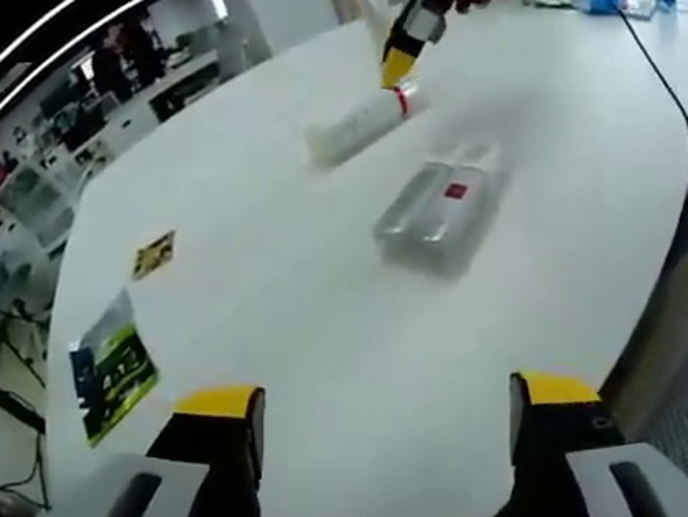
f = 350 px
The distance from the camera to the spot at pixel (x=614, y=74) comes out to 0.323m.
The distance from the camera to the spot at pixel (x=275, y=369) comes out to 0.226m.
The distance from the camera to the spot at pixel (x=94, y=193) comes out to 0.734m.
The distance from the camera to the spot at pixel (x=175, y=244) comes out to 0.384m.
